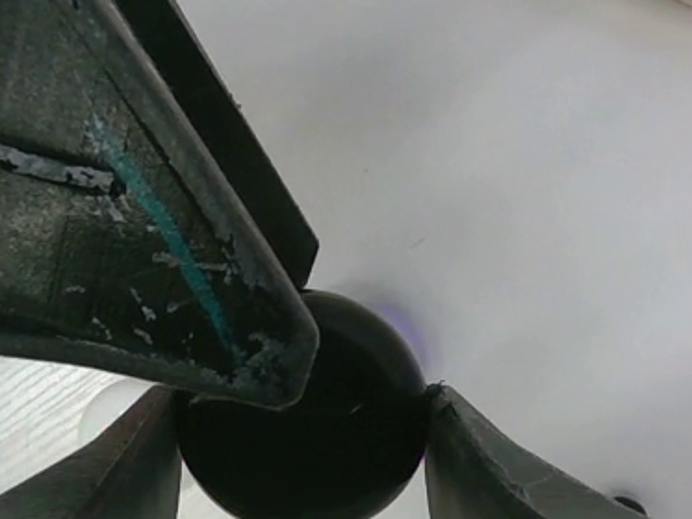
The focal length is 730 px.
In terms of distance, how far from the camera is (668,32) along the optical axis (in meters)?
0.325

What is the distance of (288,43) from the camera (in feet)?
1.071

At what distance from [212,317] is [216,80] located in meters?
0.072

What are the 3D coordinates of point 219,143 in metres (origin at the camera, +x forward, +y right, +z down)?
(0.144, -0.025, -0.023)

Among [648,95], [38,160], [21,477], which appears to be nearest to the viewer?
[38,160]

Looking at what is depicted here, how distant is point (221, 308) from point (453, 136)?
241 mm

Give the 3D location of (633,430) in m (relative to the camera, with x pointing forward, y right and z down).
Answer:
(0.297, 0.118, 0.071)

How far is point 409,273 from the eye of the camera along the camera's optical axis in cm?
30.9

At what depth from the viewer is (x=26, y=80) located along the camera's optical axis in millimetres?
83

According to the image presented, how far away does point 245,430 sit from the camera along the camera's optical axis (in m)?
0.131

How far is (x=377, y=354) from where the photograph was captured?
130mm

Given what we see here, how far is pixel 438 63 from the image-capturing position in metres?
0.324

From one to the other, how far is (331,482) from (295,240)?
5.1 centimetres

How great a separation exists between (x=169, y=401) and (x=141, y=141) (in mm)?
60

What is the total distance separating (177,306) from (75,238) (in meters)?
0.015

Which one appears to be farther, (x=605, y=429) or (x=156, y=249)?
(x=605, y=429)

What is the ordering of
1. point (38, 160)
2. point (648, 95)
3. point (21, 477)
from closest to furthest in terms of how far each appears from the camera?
point (38, 160) → point (21, 477) → point (648, 95)

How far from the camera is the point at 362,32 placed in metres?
0.327

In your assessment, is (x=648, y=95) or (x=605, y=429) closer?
(x=605, y=429)

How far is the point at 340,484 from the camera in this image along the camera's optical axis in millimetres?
133

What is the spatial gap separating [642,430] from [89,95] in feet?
0.904

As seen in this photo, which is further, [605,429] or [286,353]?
[605,429]

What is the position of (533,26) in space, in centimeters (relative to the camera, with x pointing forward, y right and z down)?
(32.6, 8.1, -10.1)
